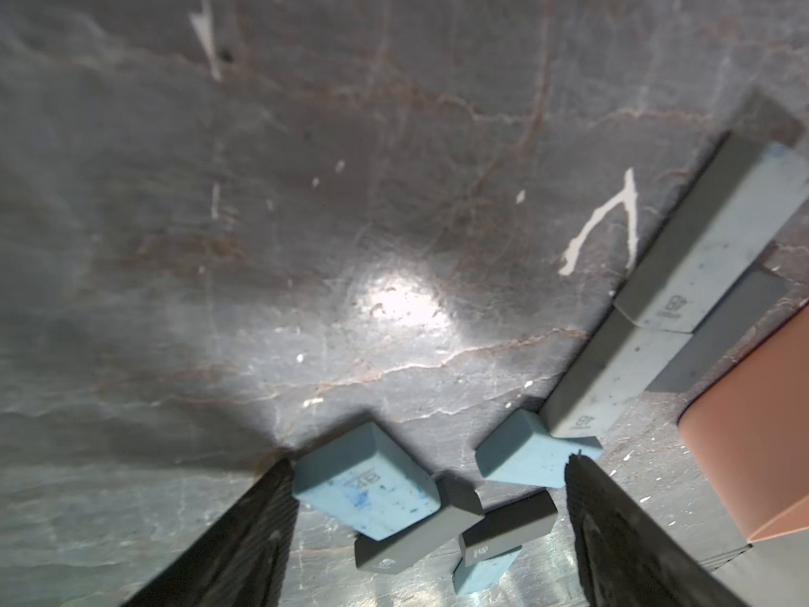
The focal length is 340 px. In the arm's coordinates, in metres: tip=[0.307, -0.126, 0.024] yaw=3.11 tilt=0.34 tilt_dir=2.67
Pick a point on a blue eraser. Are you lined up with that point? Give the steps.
Blue eraser: pixel (363, 482)
Spot straight below the gripper: (420, 439)
Error right in the image: about -0.019 m
Error up in the image: about 0.003 m
Image right, in the arm's axes = (cos(yaw), sin(yaw)) = (cos(3.11), sin(3.11)) = (-1.000, 0.032)
Image up, in the arm's axes = (-sin(yaw), cos(yaw)) = (-0.032, -1.000)
Move = error right * image right + error up * image up = -0.019 * (-1.000, 0.032) + 0.003 * (-0.032, -1.000) = (0.019, -0.004) m
New position = tip + move = (0.307, -0.126) + (0.019, -0.004) = (0.326, -0.130) m
Length of the move = sqrt(0.019^2 + (-0.004)^2) = 0.019 m
Lined up (within 0.02 m)? 0.019 < 0.02, so yes
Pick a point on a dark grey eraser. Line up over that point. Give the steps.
Dark grey eraser: pixel (411, 546)
Spot straight below the gripper: (420, 439)
Error right in the image: about -0.007 m
Error up in the image: about -0.050 m
Image right, in the arm's axes = (cos(yaw), sin(yaw)) = (cos(3.11), sin(3.11)) = (-1.000, 0.032)
Image up, in the arm's axes = (-sin(yaw), cos(yaw)) = (-0.032, -1.000)
Move = error right * image right + error up * image up = -0.007 * (-1.000, 0.032) + (-0.050) * (-0.032, -1.000) = (0.009, 0.050) m
New position = tip + move = (0.307, -0.126) + (0.009, 0.050) = (0.316, -0.076) m
Length of the move = sqrt(0.009^2 + 0.050^2) = 0.051 m
Lined up before the move (within 0.02 m)? 0.051 >= 0.02, so no
